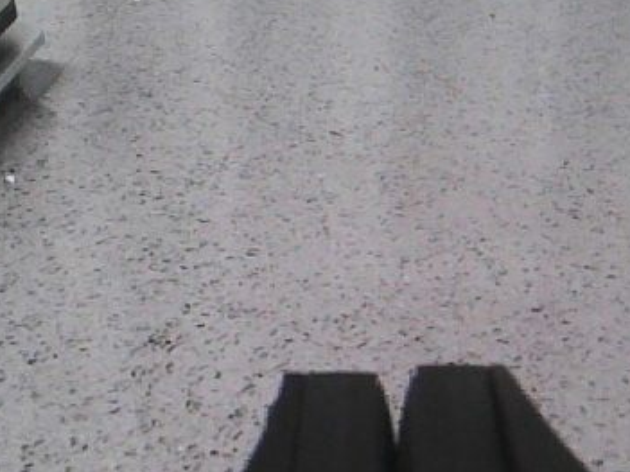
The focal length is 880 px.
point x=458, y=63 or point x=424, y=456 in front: Point x=424, y=456
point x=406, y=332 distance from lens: 0.247 metres
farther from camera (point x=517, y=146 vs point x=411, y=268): Point x=517, y=146
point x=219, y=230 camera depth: 0.292 metres
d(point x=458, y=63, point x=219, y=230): 0.176 metres
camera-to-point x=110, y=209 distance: 0.303 metres
